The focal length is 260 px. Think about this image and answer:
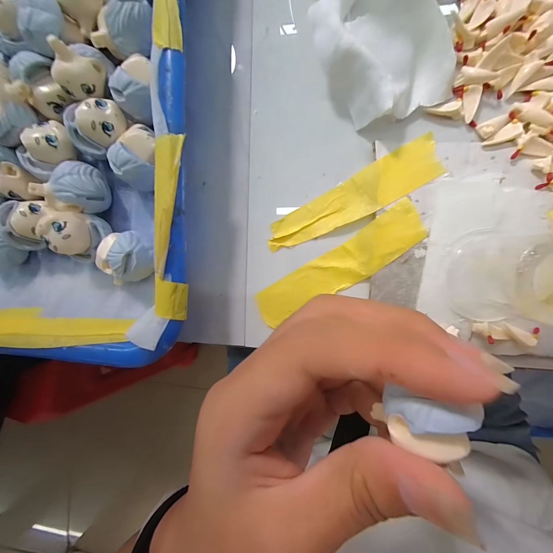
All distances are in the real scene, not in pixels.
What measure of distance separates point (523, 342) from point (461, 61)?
0.396 ft

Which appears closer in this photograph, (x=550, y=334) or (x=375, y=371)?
(x=375, y=371)

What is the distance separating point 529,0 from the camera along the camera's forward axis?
0.333 ft

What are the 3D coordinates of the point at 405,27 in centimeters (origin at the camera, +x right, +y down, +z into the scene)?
(5.5, -10.7, 11.0)

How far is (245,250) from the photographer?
5.12 inches

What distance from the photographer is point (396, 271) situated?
0.12m

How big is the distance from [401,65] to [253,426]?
15.0cm

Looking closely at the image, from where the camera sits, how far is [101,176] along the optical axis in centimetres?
12.7

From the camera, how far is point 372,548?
0.555 feet

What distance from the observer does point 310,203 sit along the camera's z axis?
12.5 centimetres

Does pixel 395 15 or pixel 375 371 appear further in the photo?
pixel 395 15

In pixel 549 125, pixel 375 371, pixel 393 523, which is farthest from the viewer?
pixel 393 523

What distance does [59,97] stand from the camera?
0.12 m

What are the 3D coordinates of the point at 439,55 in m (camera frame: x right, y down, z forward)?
(0.069, -0.093, 0.108)

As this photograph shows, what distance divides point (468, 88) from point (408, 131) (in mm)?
27

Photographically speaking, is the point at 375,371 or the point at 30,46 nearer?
the point at 375,371

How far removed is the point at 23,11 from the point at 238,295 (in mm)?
152

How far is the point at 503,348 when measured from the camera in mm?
110

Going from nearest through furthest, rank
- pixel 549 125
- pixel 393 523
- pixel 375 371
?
pixel 375 371 → pixel 549 125 → pixel 393 523

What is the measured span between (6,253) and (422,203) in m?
0.20

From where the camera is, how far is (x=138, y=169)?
111mm

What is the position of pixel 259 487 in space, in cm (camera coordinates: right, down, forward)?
(-0.5, 6.5, 7.9)

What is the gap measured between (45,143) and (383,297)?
17.0 centimetres
